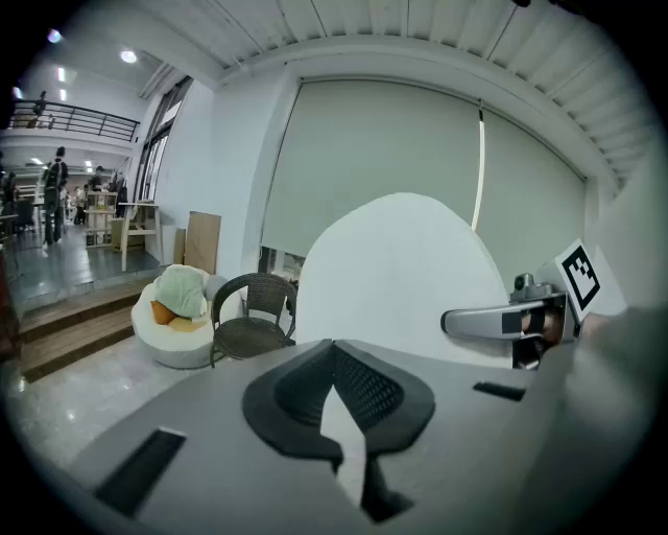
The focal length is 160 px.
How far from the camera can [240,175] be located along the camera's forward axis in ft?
3.856

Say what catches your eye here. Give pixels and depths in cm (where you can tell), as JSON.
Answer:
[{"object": "chair", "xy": [252, 312], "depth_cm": 107.0}, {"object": "cushion", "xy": [403, 272]}]

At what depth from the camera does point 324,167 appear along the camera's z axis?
120.9 cm

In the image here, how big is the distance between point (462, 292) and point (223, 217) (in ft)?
5.633

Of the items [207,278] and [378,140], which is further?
[207,278]

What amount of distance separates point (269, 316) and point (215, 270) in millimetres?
858

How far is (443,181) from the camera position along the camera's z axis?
1005 mm

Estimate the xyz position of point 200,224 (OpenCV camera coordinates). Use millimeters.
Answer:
(-1430, -462, 1378)

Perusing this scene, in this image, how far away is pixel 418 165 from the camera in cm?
103.6

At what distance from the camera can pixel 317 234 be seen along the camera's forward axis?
1291mm

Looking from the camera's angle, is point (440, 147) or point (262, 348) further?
point (440, 147)

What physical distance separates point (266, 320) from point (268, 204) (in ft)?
3.410

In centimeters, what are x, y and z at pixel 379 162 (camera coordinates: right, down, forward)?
(36.4, -83.5, 110.1)

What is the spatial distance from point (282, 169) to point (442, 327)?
1.631m

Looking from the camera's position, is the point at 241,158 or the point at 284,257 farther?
the point at 284,257

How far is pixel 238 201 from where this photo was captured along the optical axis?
3.979 feet

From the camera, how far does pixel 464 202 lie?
97.8 centimetres

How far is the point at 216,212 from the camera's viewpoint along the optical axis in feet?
4.288
